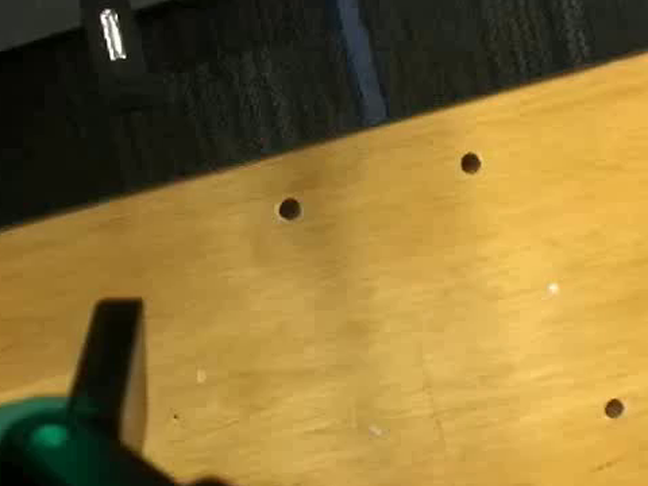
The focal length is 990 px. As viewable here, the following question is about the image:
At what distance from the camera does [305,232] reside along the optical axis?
1.432 ft

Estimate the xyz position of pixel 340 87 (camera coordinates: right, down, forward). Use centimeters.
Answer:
(1.8, -18.8, 120.4)

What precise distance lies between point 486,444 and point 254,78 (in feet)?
2.631

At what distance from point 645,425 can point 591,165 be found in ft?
0.403

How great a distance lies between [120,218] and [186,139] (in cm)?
77.5

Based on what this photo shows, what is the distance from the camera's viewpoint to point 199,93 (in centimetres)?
118.1

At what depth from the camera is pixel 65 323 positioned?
42.4cm

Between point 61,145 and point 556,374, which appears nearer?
point 556,374

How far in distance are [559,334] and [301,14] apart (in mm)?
805

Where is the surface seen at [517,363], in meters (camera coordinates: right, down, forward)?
(0.087, 0.055, 0.456)

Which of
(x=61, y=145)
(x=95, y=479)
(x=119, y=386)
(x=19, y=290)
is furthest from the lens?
(x=61, y=145)

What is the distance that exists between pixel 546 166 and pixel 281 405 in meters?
0.159

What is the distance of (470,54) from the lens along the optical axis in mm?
1221

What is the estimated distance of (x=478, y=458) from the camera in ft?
1.501

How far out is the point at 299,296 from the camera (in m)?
0.439

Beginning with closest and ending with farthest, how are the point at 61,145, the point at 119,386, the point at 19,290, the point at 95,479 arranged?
1. the point at 95,479
2. the point at 119,386
3. the point at 19,290
4. the point at 61,145

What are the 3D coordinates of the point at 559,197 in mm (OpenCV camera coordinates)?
(104, -20, 452)

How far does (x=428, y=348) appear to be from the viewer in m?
0.450

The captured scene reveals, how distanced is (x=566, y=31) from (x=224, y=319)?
913 millimetres

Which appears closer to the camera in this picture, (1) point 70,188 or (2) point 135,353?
(2) point 135,353

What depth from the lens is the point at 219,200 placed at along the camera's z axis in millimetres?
429

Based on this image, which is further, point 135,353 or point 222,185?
point 222,185

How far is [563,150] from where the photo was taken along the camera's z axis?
17.72 inches
